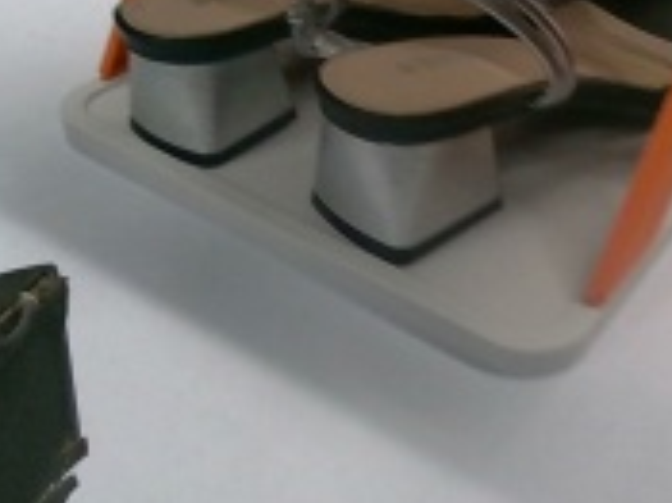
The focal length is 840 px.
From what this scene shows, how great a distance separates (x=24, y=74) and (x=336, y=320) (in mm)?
222

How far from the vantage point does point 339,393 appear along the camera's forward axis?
0.245 m

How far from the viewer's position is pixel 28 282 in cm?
8.5

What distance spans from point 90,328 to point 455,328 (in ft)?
0.378

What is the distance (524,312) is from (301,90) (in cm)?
15.8

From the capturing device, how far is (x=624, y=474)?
0.217 meters

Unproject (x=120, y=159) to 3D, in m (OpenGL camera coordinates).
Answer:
(-0.082, 0.036, -0.332)

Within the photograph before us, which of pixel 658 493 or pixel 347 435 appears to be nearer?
pixel 658 493

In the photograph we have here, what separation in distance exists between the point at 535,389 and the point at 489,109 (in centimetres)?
8.7

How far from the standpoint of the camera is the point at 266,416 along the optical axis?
24.0 cm

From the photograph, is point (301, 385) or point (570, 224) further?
point (570, 224)

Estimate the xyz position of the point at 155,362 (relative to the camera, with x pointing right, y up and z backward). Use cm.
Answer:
(-5.4, -3.4, -25.9)

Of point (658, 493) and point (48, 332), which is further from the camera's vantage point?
point (658, 493)

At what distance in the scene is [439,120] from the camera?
0.805 ft

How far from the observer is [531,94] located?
0.869 feet

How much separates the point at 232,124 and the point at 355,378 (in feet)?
0.390

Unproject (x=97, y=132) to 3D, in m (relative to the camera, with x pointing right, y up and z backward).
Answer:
(-0.094, 0.048, -0.341)

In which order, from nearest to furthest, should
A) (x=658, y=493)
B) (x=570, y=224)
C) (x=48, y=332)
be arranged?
(x=48, y=332), (x=658, y=493), (x=570, y=224)

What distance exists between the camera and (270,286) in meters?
0.281

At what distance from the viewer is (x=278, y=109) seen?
1.093 feet

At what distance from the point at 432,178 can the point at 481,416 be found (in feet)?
0.241

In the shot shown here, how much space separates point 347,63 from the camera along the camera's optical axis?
0.874 ft

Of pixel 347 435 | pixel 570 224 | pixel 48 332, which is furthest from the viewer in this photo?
pixel 570 224
